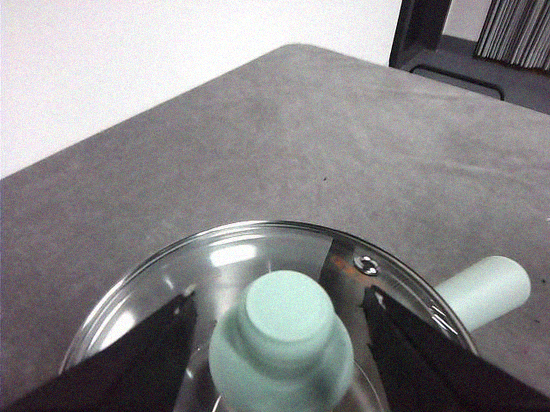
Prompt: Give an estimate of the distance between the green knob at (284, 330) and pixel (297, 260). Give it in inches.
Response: The Euclidean distance from the green knob at (284, 330) to pixel (297, 260) measures 3.6 in.

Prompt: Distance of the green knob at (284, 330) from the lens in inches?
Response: The green knob at (284, 330) sits 4.6 in from the camera.

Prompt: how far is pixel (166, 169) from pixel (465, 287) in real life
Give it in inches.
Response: From pixel (465, 287) to pixel (166, 169) it is 14.0 in.

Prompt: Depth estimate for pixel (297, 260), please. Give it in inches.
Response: Pixel (297, 260) sits 8.2 in from the camera.

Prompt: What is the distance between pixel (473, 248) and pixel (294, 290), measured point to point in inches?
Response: A straight line from pixel (473, 248) to pixel (294, 290) would be 13.1 in long.

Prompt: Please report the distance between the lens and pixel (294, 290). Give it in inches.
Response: Pixel (294, 290) is at a depth of 5.0 in.

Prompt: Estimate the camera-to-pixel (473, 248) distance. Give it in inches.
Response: From the lens, pixel (473, 248) is about 15.7 in away.

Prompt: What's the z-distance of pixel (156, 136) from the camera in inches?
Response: Pixel (156, 136) is at a depth of 20.2 in.

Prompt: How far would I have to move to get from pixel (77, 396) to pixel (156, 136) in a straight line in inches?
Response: As the crow flies, pixel (77, 396) to pixel (156, 136) is 18.8 in.

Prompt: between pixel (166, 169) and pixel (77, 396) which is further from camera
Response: Looking at pixel (166, 169) and pixel (77, 396), the one further back is pixel (166, 169).

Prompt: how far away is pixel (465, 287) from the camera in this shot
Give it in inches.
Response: Pixel (465, 287) has a depth from the camera of 8.4 in.

